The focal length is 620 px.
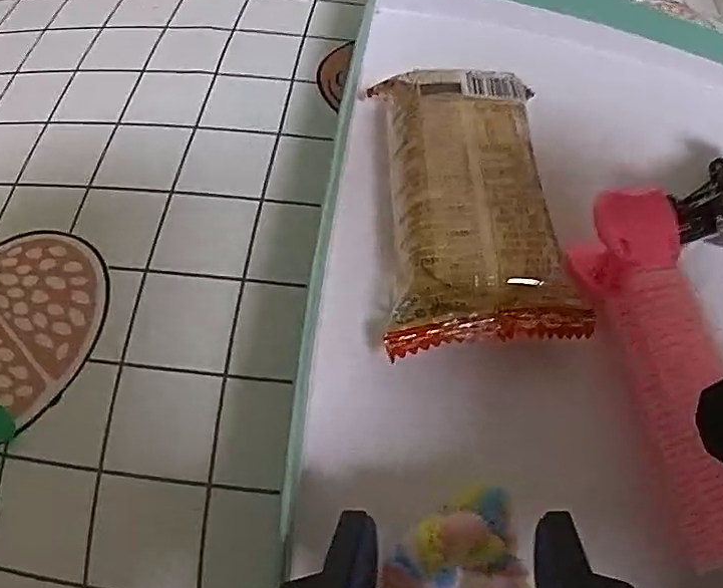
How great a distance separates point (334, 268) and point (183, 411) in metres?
0.059

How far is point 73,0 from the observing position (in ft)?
0.786

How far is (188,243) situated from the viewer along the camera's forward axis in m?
0.178

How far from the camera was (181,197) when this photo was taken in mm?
186

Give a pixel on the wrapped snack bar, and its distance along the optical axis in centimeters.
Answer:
[469,209], 16.0 centimeters

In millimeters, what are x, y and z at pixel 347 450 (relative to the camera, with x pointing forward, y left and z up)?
(150, 4, -39)

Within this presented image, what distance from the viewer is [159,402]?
15.2cm

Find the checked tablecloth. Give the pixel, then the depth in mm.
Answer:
[153,103], 207 mm

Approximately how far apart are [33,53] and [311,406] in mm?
194

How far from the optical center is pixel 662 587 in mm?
135

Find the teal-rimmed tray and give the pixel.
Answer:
(318,324)

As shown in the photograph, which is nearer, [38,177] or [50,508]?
[50,508]

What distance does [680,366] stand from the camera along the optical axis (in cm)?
14.2

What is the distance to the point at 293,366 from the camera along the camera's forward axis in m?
0.161

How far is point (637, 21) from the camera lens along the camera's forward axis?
233mm

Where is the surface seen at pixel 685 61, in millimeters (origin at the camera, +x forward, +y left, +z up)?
(242, -144, 113)

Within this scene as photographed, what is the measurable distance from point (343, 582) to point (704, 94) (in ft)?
0.863

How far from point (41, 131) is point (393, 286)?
0.461 ft

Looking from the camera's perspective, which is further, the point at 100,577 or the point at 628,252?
the point at 628,252

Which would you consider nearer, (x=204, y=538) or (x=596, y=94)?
(x=204, y=538)
